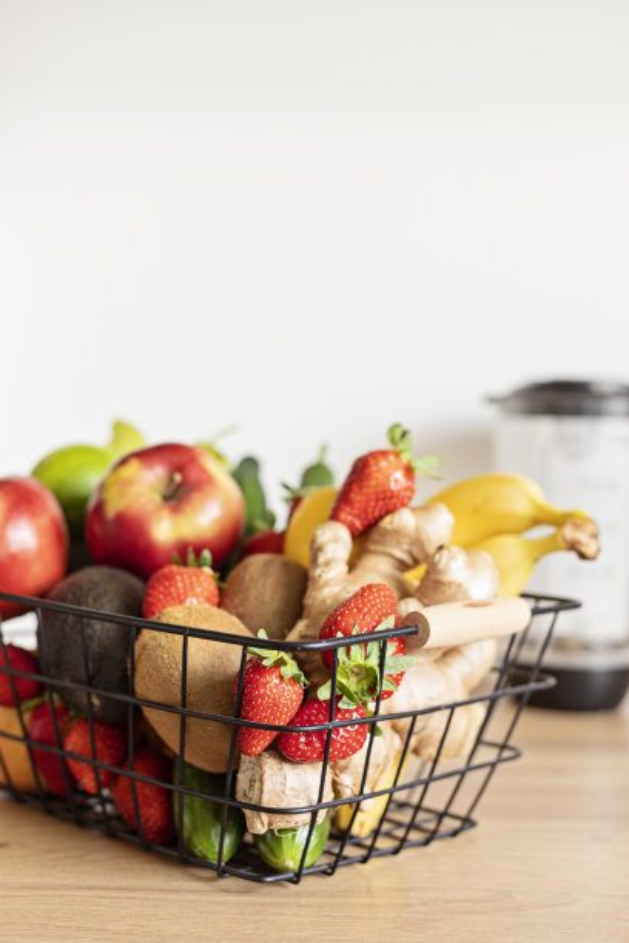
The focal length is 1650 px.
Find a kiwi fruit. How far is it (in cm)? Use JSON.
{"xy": [199, 681], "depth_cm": 68.3}
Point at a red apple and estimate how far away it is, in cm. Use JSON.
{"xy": [164, 509], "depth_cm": 80.7}
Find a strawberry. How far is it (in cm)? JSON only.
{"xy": [267, 695], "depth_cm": 65.1}
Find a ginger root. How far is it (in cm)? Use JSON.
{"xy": [370, 566], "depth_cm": 73.5}
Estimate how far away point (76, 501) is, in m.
0.89
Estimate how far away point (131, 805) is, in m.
0.75
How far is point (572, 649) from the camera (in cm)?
114.1
